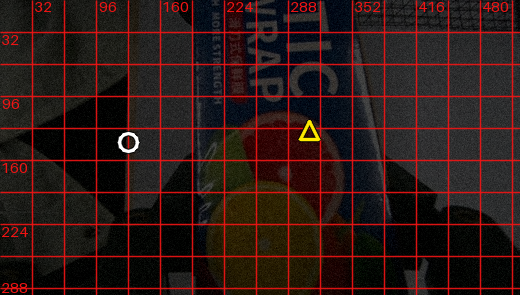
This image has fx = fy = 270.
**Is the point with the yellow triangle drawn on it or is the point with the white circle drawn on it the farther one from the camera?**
The point with the white circle drawn on it.

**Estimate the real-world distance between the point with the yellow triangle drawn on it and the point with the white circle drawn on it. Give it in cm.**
~24.6 cm.

